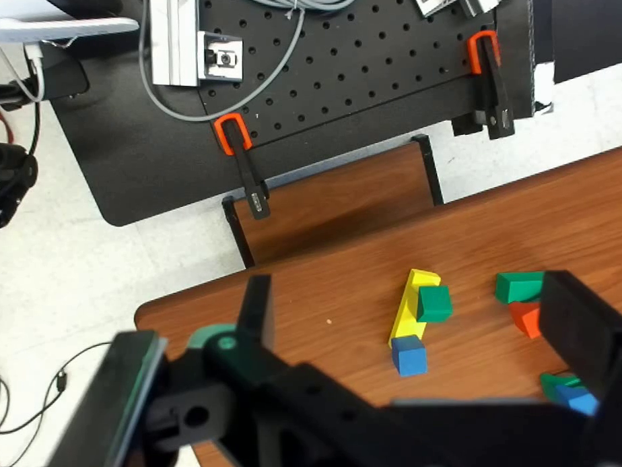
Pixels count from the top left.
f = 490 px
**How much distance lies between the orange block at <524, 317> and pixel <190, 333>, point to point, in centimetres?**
35.0 cm

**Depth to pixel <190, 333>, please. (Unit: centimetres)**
52.9 cm

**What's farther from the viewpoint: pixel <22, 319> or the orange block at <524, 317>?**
pixel <22, 319>

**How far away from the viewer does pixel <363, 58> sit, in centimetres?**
50.8 cm

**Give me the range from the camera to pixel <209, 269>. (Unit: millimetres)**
1346 mm

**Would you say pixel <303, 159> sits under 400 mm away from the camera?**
no

